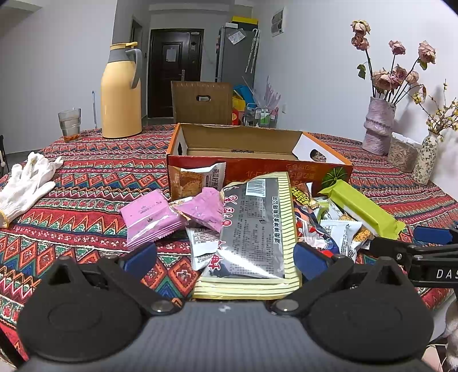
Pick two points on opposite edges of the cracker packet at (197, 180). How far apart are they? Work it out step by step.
Actual span ≈ 7.8 cm
Edges: (170, 183), (224, 179)
Span in pixels = √((224 − 170)² + (183 − 179)²) = 54 px
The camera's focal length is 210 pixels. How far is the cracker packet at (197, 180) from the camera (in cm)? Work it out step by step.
Distance from the camera = focal length × actual span / span in pixels = 210 × 7.8 / 54 = 30.3 cm
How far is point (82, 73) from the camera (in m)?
2.011
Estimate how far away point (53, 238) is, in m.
0.212
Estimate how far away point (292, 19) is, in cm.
151.6
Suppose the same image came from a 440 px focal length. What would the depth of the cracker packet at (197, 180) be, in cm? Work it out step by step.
Distance from the camera = focal length × actual span / span in pixels = 440 × 7.8 / 54 = 63.6 cm
